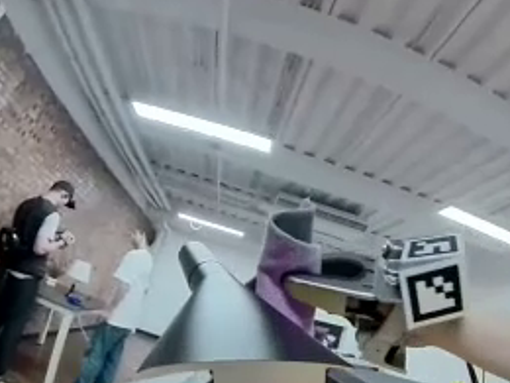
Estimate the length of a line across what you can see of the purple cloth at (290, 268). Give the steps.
Physical size ≈ 6.4 cm
Endpoints: (260, 264), (318, 272)
Size in pixels = √((318 - 260)² + (272 - 264)²) = 59 px
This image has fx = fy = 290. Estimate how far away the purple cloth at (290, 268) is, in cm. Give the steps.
Depth = focal length × physical size / size in pixels = 290 × 6.4 / 59 = 31.5 cm
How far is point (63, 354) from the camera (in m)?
2.672
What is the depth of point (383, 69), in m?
1.698
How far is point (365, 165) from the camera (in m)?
3.215
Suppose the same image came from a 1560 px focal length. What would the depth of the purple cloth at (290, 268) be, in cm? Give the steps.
Depth = focal length × physical size / size in pixels = 1560 × 6.4 / 59 = 169.2 cm
